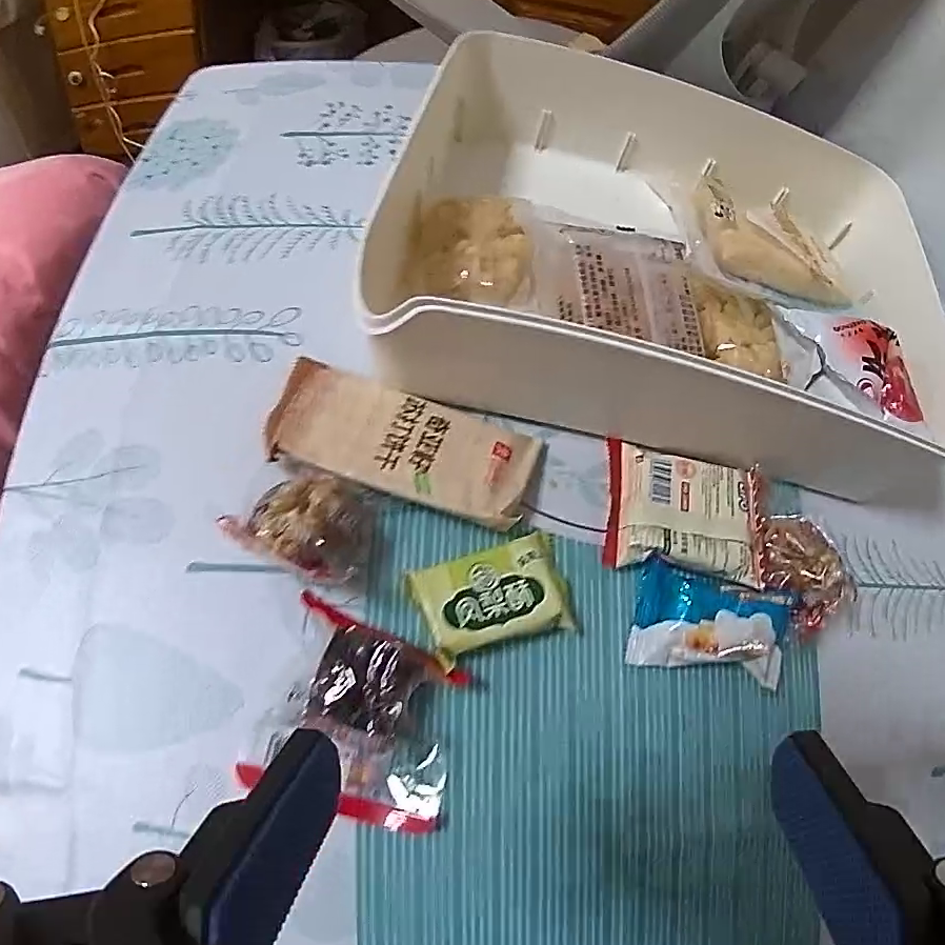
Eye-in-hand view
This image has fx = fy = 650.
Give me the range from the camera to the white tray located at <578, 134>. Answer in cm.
34.2 centimeters
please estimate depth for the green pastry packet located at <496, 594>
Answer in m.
0.278 meters
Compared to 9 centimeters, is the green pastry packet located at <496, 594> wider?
No
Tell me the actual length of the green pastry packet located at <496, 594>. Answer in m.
0.062 meters
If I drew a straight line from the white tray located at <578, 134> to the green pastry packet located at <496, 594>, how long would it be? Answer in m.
0.294 meters
